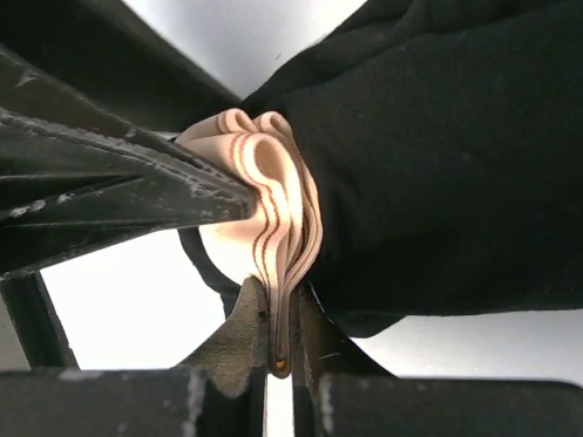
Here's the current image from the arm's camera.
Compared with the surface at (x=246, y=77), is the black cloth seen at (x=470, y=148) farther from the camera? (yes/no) no
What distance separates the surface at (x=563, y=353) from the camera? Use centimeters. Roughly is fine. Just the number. 14
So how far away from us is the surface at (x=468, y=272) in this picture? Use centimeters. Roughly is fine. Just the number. 13
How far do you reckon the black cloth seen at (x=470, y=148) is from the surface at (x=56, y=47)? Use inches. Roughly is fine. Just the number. 5
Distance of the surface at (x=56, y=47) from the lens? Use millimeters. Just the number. 128
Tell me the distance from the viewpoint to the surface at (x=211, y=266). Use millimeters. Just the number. 157
